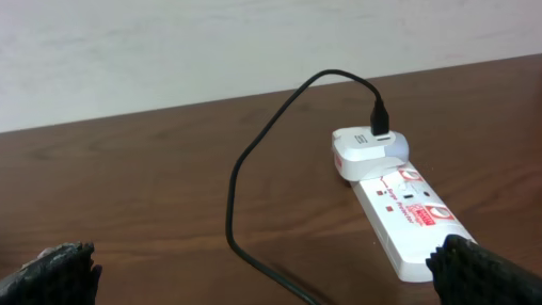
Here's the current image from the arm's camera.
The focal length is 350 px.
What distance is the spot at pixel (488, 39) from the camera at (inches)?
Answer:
From the lens, the spot at pixel (488, 39) is about 23.7 in away.
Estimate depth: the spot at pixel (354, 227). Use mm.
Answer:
The spot at pixel (354, 227) sits 322 mm from the camera.
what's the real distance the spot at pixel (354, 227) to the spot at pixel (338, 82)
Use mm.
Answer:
As the crow flies, the spot at pixel (354, 227) to the spot at pixel (338, 82) is 337 mm.
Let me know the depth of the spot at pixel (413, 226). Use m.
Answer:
From where the picture was taken, the spot at pixel (413, 226) is about 0.280 m away.
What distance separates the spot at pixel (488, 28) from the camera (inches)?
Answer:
The distance from the camera to the spot at pixel (488, 28) is 23.3 in.
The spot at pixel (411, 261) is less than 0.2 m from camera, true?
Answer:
no
